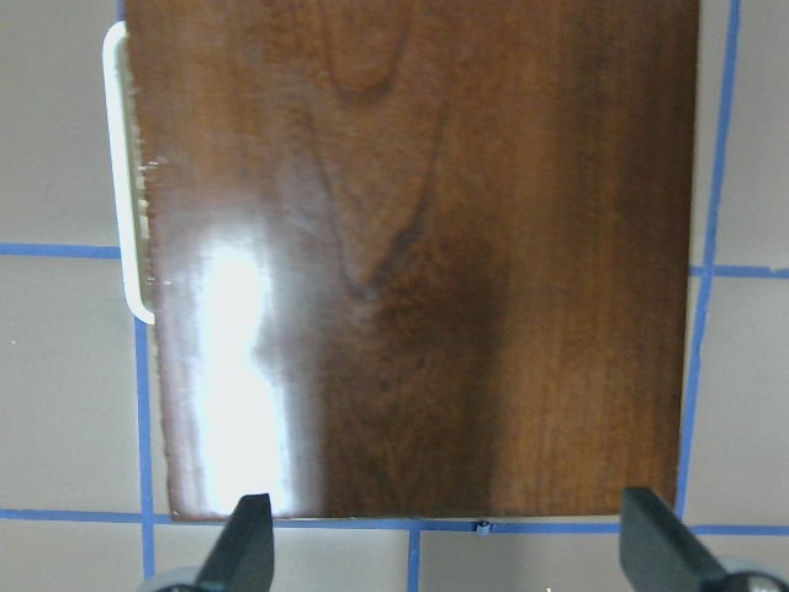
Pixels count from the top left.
Q1. Operator question: how far should I jog the arm left/right and up/down to center on the glossy dark brown wooden box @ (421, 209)?
A1. 0.2 centimetres to the left / 8.7 centimetres up

Q2. Left or right: which way must the jaws travel to line up with the white handle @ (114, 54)?
A2. Left

Q3. How far away does the white handle sit from the point where this was shot?
A3. About 30.3 centimetres

Q4. Would a 8.5 centimetres advance of the TCP along its approach vector fall short of the glossy dark brown wooden box?
A4. Yes

